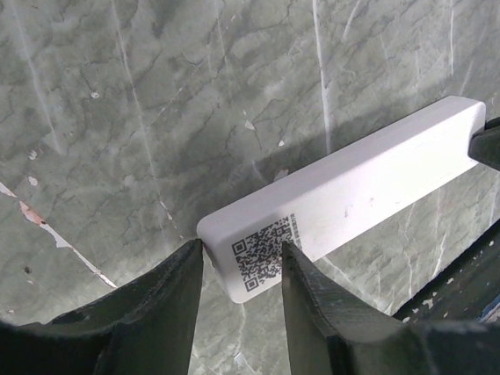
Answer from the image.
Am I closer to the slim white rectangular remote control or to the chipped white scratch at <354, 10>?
the slim white rectangular remote control
